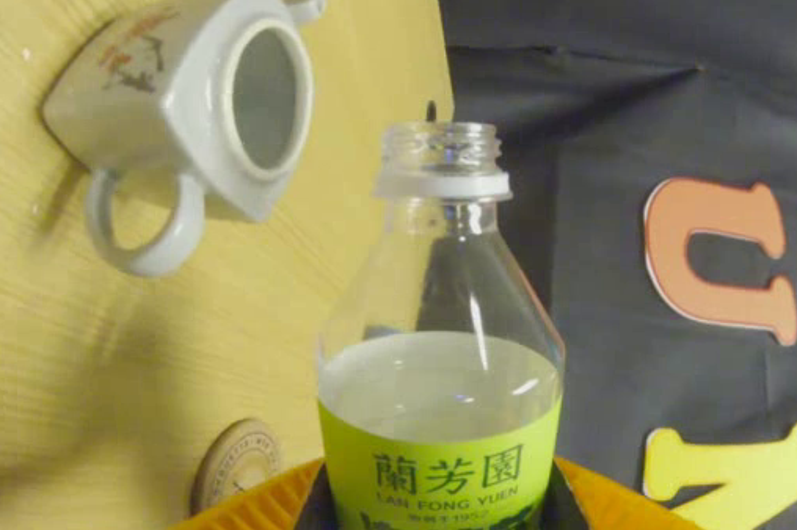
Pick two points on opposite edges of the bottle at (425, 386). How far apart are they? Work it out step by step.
Real span ≈ 5.2 cm
Edge pixels: (318, 379), (561, 397)
Apparent span = √((561 − 318)² + (397 − 379)²) = 244 px
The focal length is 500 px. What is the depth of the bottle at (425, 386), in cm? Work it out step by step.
Distance = focal length × real span / apparent span = 500 × 5.2 / 244 = 10.7 cm
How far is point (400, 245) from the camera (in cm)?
10.6
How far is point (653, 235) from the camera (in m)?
0.78
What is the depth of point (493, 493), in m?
0.10
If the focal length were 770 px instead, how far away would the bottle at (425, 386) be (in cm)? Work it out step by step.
Distance = focal length × real span / apparent span = 770 × 5.2 / 244 = 16.4 cm
